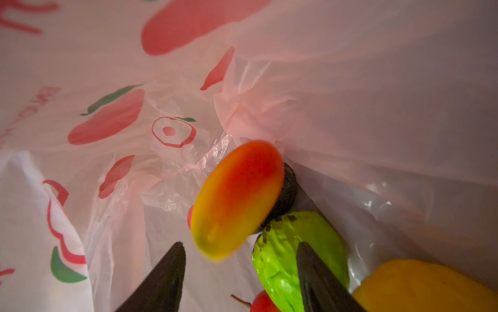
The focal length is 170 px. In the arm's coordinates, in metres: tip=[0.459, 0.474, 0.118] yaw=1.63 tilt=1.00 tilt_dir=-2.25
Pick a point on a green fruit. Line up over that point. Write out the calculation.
Green fruit: at (299, 226)
Spot straight below the gripper: (284, 234)
Offset right in the picture ≈ 0.005 m
Offset up in the picture ≈ 0.004 m
Picture right, in the arm's axes = (cos(yaw), sin(yaw)) = (cos(1.63), sin(1.63)) = (-0.059, 0.998)
Picture up, in the arm's axes = (-sin(yaw), cos(yaw)) = (-0.998, -0.059)
Move = offset right * picture right + offset up * picture up = 0.005 * (-0.059, 0.998) + 0.004 * (-0.998, -0.059) = (-0.004, 0.005) m
New position = tip + move = (0.459, 0.474) + (-0.004, 0.005) = (0.455, 0.479) m
Length of the move = sqrt((-0.004)^2 + 0.005^2) = 0.006 m
Lined up already (within 0.02 m)? 0.006 < 0.02, so yes
